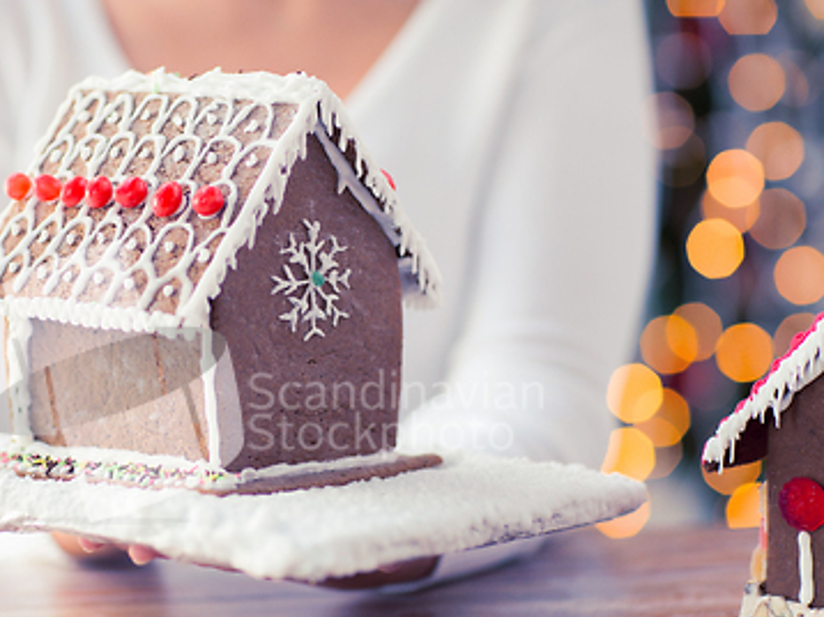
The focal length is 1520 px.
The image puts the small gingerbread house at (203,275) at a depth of 61.8 cm.
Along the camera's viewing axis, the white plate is 56.6 cm out.
